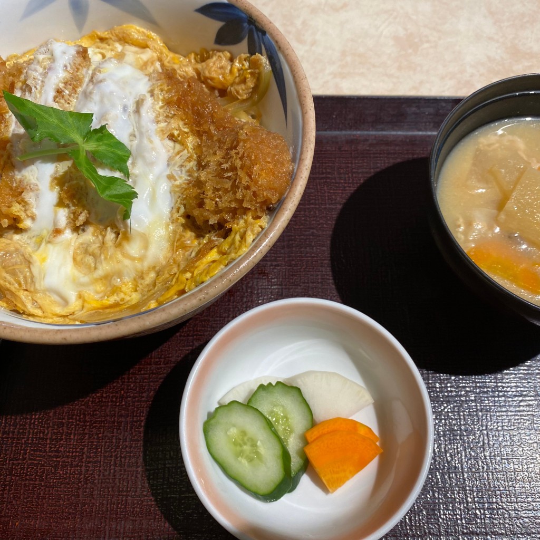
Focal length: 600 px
the pickled carrot slice at [340, 456] physical width:
0.026 m.
